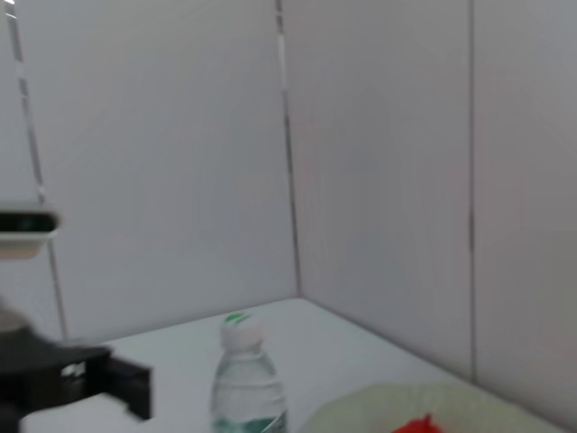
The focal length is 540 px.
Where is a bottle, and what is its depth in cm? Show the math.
Pixel: (249, 405)
Edges: (216, 373), (275, 373)
Size in pixels = 275 - 216 = 59 px
Physical size ≈ 4.6 cm
Depth = focal length * physical size / size in pixels = 540 * 4.6 / 59 = 42.1 cm
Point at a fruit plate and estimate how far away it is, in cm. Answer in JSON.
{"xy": [381, 408], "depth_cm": 54.1}
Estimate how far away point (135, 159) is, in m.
0.847
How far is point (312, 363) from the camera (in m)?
0.743
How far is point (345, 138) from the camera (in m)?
0.818
